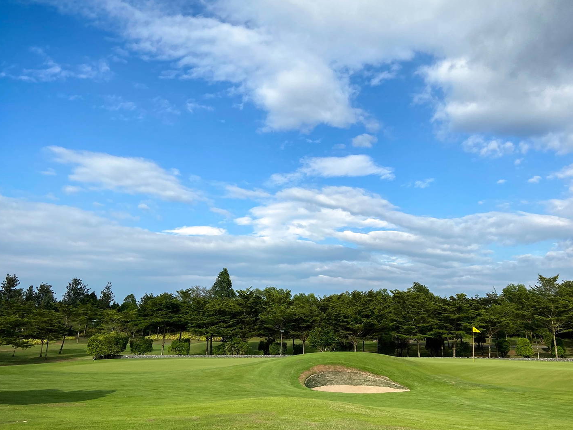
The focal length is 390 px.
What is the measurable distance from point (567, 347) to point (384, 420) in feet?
266

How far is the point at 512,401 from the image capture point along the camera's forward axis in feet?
77.5

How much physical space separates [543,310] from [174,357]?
58.4m

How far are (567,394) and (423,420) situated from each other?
15.8 metres

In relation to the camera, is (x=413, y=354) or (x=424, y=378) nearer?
(x=424, y=378)

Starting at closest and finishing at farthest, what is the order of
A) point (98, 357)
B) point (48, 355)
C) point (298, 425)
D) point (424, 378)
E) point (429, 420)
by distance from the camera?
point (298, 425) → point (429, 420) → point (424, 378) → point (98, 357) → point (48, 355)

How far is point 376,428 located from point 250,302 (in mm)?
57084

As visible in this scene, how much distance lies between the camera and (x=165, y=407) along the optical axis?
1684 cm

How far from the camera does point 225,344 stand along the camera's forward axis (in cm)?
6080

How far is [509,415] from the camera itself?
63.7 ft

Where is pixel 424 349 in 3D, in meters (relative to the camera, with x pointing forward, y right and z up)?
(77.90, 27.46, -26.89)

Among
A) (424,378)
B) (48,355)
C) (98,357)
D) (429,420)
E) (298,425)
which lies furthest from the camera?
(48,355)

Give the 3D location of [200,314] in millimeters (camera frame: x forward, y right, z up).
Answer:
(66995, -14592, -17146)

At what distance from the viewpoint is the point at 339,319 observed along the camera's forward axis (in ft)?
214

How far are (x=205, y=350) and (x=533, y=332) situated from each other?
5812cm

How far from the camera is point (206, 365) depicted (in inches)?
1573

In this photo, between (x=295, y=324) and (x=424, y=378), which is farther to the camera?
(x=295, y=324)

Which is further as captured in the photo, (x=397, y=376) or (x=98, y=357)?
(x=98, y=357)

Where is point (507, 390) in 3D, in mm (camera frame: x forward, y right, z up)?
(26740, 15046, -12000)

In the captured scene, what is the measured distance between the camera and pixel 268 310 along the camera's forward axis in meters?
67.7

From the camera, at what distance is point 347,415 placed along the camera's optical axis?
1527 centimetres

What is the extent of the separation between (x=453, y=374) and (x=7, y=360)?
61904 millimetres

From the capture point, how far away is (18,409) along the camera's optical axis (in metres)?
14.3
